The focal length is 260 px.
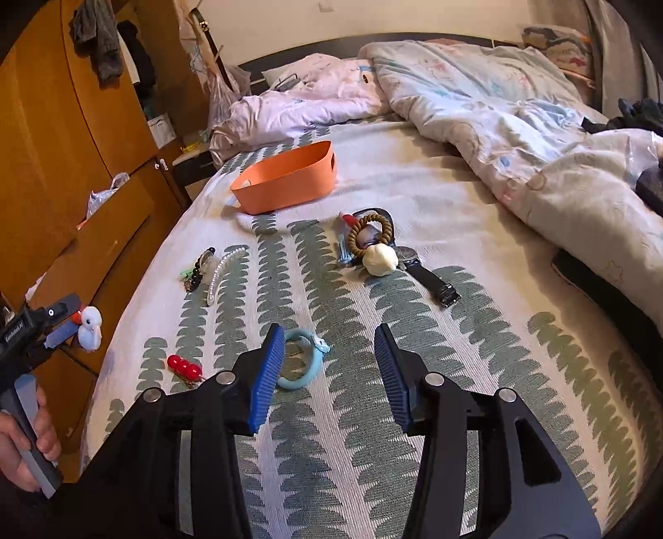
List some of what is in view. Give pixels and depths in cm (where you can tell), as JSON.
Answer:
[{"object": "cream ball", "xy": [380, 259], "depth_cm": 24.7}, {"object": "leaf-patterned bed cover", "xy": [414, 322], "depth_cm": 21.8}, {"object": "black watch", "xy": [427, 275], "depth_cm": 25.2}, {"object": "crumpled duvet", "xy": [519, 123], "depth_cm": 33.5}, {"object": "wooden ring", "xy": [370, 229]}, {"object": "pearl strand", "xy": [222, 268]}]

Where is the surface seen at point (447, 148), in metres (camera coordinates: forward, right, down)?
(0.502, 0.278, -0.272)

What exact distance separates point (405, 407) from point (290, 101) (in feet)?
3.257

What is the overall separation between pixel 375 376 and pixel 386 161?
452 millimetres

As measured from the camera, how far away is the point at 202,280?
14.32 inches

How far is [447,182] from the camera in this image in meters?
0.388

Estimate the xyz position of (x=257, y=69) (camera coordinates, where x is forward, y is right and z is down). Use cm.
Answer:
(123.3, -44.3, -124.3)

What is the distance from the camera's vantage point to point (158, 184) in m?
1.305

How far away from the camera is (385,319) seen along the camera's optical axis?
22.6 centimetres

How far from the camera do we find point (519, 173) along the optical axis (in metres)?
0.284

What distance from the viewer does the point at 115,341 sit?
1.026 feet

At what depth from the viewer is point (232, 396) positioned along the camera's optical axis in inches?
2.63

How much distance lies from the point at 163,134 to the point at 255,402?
6.517 feet

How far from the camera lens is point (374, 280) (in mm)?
264

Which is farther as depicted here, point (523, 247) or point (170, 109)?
point (170, 109)

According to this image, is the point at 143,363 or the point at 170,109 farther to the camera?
the point at 170,109

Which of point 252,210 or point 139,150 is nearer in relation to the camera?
point 252,210

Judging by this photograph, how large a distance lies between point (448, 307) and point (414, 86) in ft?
2.788
